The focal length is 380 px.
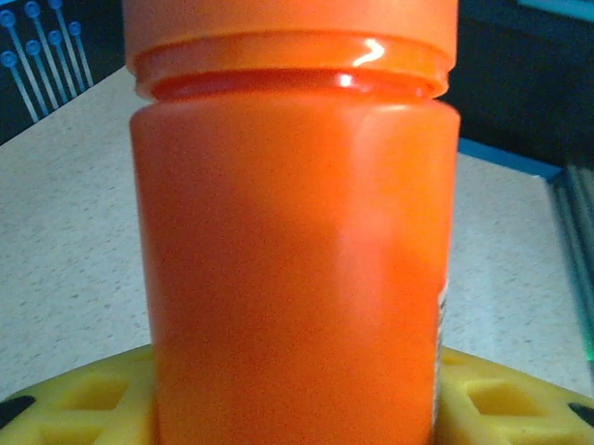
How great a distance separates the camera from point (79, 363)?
0.996 ft

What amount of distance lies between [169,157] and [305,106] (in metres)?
0.020

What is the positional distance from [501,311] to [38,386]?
429 mm

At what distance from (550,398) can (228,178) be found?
63 millimetres

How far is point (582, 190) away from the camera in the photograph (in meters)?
0.570

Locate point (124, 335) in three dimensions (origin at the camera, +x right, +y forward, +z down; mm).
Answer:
(-150, 324, 98)

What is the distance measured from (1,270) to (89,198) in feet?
0.367

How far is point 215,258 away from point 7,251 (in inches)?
16.34

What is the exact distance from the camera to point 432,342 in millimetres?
58

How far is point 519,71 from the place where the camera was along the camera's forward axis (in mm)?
545

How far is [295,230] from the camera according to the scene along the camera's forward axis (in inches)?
1.89

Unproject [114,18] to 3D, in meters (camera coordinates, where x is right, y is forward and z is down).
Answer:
(-0.283, 0.574, -0.315)

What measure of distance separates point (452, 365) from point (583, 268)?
0.517 meters

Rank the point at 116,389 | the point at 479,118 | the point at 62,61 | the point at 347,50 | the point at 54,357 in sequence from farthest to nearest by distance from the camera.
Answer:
1. the point at 479,118
2. the point at 62,61
3. the point at 54,357
4. the point at 116,389
5. the point at 347,50

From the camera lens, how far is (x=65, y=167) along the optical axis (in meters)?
0.449

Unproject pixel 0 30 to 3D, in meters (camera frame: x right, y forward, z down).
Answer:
(-0.335, 0.417, -0.217)

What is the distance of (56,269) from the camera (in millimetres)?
356

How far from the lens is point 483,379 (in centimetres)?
6.7

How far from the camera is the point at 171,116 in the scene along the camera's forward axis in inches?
1.97

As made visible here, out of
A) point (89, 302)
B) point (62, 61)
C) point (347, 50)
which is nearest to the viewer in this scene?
point (347, 50)

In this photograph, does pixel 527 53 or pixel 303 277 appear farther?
pixel 527 53

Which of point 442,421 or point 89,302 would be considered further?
point 89,302

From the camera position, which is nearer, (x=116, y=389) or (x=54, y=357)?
(x=116, y=389)
